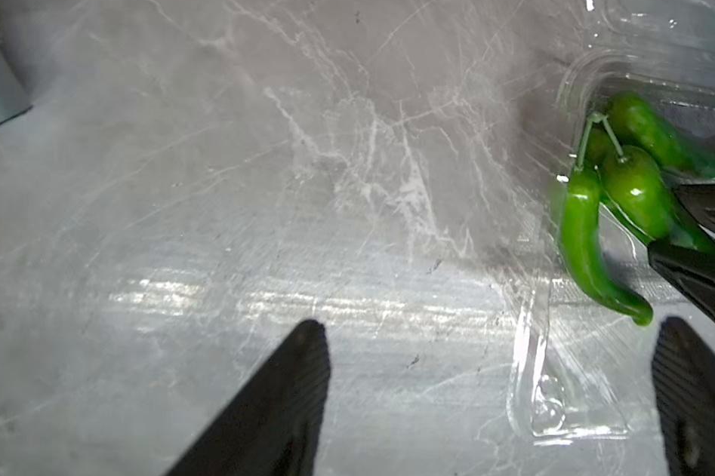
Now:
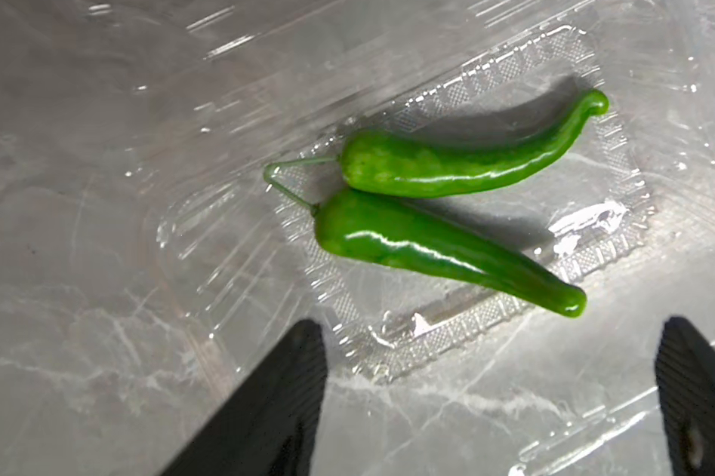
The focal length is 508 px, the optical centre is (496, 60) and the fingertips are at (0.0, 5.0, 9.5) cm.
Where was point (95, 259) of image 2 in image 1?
[396, 60]
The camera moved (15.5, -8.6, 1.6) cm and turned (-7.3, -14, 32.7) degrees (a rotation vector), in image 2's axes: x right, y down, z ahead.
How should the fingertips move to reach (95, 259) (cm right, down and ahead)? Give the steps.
Match in image 1: (396, 60)
Lens distortion: small
With the camera's turn undone = (396, 60) rotated by (7.3, 14, -32.7) degrees = (513, 18)
Disparity in x = 513 - 95 = 418 px
Pixels from centre = 513 - 496 = 17 px
Depth = (focal length * move right - pixels from centre * move ahead) / disparity = (508 * 15.5 - 17 * 1.6) / 418 = (7874 - 27.2) / 418 = 7846.8 / 418 = 18.8 cm
Right of the camera ≈ -14.9 cm
Down from the camera ≈ 6.9 cm
From the fingertips = (right, down, depth) - fingertips = (-14.9, 6.9, 18.8) - (0.0, 5.0, 9.5) = (-14.9, 1.9, 9.3) cm
Is that point where the fingertips would close? no
